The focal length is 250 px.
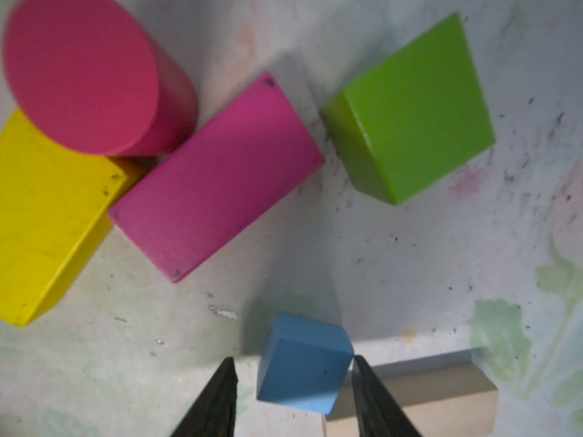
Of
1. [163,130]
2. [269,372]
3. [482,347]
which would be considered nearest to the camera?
[163,130]

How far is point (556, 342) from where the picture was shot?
118 millimetres

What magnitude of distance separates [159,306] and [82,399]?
0.053 meters

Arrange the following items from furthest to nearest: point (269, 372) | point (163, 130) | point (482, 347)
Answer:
point (482, 347) > point (269, 372) > point (163, 130)

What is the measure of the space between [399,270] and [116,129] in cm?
10.2

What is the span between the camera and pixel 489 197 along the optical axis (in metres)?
0.098

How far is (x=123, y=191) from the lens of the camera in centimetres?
7.3

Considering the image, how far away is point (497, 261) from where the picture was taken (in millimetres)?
105

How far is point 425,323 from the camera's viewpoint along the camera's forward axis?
108 millimetres

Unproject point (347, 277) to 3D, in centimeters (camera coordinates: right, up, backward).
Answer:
(2.3, -2.2, -9.9)

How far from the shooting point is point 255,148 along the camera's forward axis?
2.73 inches

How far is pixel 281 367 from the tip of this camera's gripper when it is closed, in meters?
0.009

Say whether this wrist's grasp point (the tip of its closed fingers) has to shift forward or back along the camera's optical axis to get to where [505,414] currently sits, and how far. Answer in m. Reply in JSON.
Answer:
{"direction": "forward", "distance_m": 0.032}

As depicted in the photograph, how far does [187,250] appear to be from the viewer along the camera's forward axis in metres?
0.074

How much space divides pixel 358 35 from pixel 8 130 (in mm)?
102

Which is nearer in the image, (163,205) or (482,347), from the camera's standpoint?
(163,205)

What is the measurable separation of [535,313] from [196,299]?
15.0 centimetres

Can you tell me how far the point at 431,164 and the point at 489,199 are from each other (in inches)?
2.22

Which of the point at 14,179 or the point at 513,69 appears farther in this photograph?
the point at 513,69

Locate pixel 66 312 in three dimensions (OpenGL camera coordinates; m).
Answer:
(-0.085, -0.033, -0.090)

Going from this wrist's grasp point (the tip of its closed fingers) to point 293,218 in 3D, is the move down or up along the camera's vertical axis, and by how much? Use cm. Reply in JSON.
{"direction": "up", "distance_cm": 5.3}

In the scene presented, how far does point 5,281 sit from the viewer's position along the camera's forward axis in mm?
71

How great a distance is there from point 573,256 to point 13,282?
0.686ft

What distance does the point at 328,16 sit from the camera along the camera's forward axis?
0.260ft

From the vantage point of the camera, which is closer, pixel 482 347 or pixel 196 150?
pixel 196 150

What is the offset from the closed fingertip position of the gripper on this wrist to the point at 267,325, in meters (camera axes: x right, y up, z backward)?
(-0.009, 0.013, -0.006)

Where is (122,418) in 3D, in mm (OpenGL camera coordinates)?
(-74, -81, -103)
